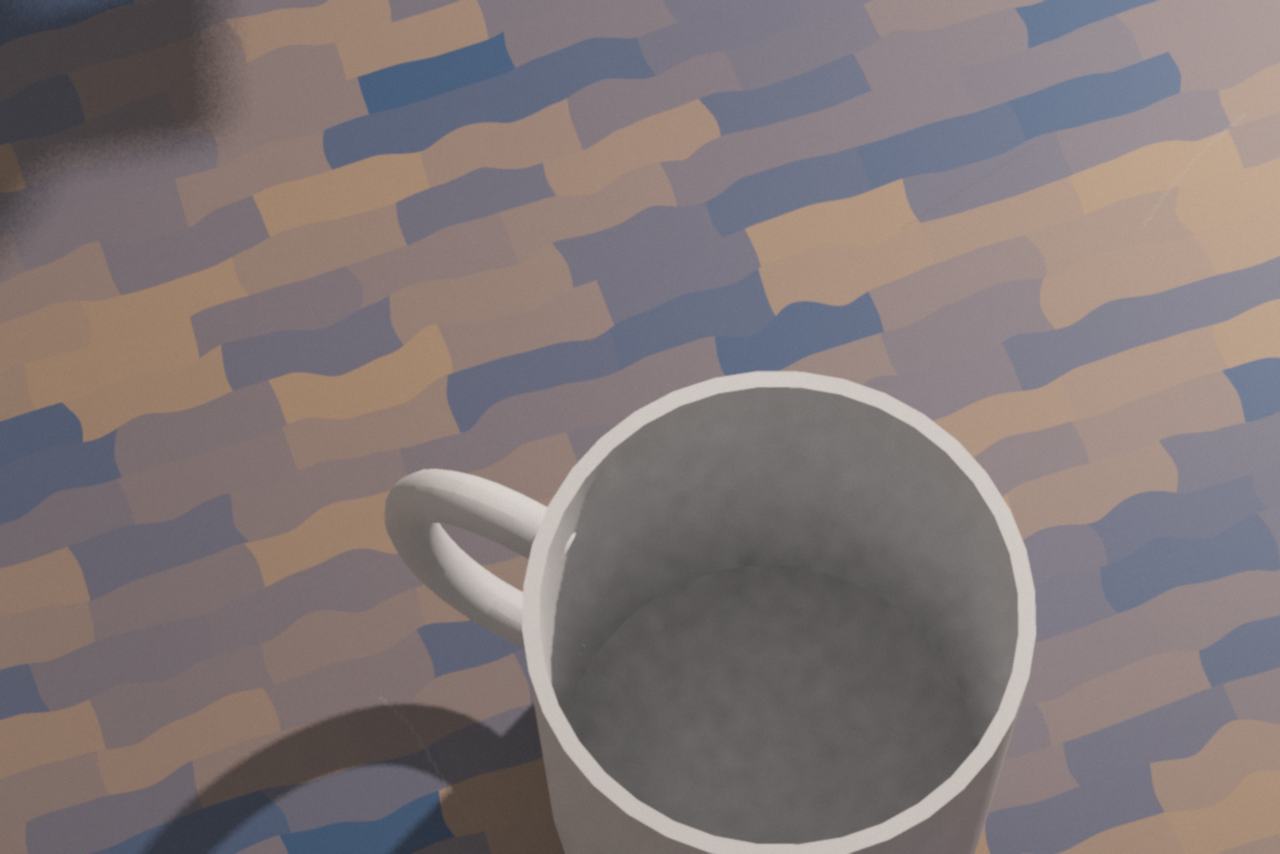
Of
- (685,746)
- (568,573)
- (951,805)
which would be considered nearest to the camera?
(951,805)

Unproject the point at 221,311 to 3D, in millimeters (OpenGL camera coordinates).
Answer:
(-89, 25, -752)

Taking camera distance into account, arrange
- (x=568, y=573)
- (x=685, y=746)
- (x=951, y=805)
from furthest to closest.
(x=685, y=746)
(x=568, y=573)
(x=951, y=805)

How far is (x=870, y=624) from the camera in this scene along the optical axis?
721mm

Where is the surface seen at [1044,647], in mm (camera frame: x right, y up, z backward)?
(83, -45, -723)

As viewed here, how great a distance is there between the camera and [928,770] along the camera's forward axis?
2.329ft

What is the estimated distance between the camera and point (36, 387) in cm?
74.7

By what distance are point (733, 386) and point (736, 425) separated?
0.059ft

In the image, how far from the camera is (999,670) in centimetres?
65.4

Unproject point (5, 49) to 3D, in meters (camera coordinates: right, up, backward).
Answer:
(-0.139, 0.083, -0.775)

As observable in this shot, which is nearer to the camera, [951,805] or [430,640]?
[951,805]

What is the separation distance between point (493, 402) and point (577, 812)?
0.127 metres

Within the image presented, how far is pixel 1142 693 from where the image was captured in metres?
0.719

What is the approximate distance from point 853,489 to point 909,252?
0.097 metres

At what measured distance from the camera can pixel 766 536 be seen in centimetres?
70.8

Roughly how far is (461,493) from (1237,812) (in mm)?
180

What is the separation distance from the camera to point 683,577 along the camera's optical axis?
0.722 metres

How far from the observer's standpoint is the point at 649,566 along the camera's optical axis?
703mm

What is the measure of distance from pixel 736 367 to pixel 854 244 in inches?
1.49

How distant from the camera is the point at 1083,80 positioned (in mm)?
767

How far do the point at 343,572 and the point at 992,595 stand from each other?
0.152 meters

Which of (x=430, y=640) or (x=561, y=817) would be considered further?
(x=430, y=640)
